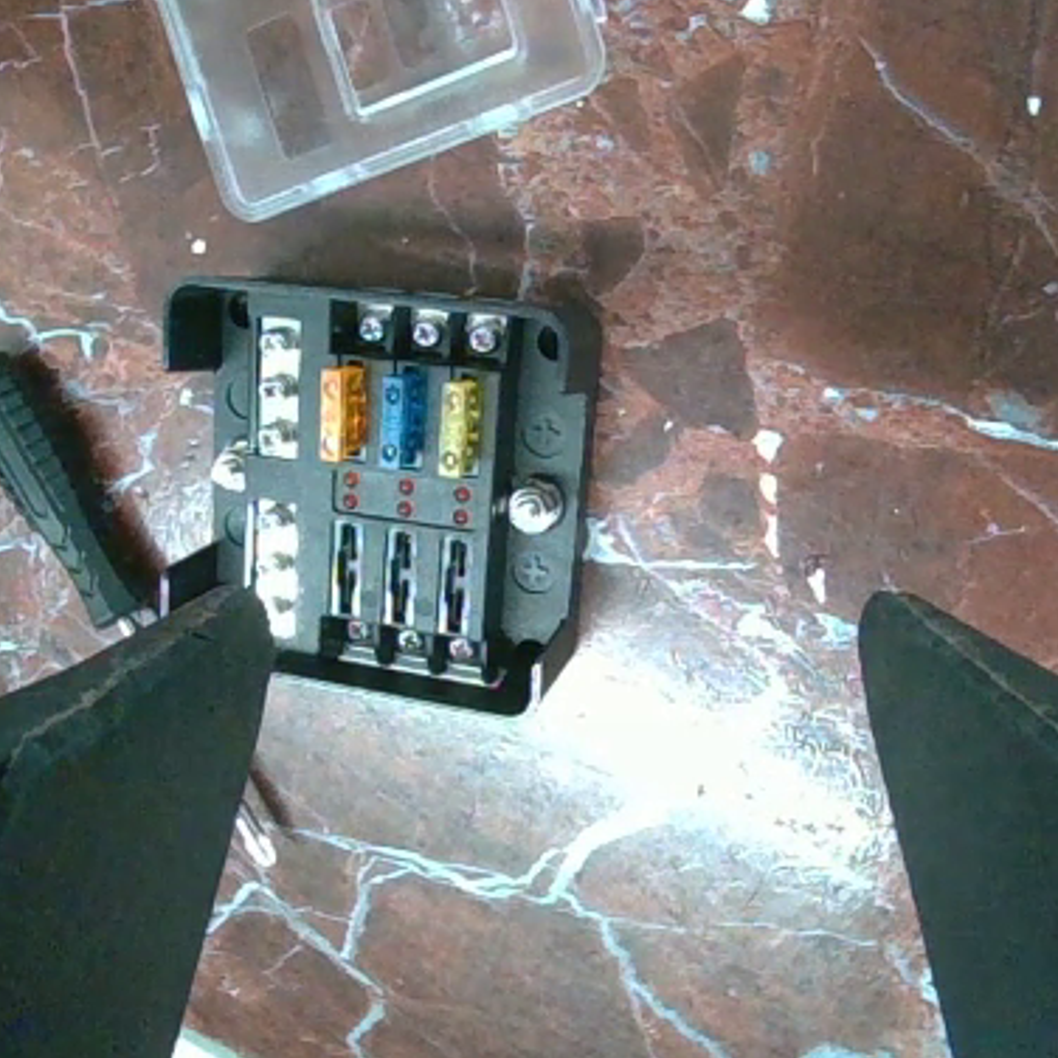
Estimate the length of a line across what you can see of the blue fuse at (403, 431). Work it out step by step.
Real span ≈ 1.9 cm
Edge pixels: (403, 370), (403, 465)
Span in pixels = 465 - 370 = 95 px
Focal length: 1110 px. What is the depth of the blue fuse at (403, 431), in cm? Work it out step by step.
Depth = focal length * real span / span in pixels = 1110 * 1.9 / 95 = 22.2 cm
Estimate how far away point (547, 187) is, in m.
0.24
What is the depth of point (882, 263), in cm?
22.3
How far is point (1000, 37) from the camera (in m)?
0.21
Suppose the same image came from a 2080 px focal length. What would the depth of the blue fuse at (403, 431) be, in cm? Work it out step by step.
Depth = focal length * real span / span in pixels = 2080 * 1.9 / 95 = 41.6 cm
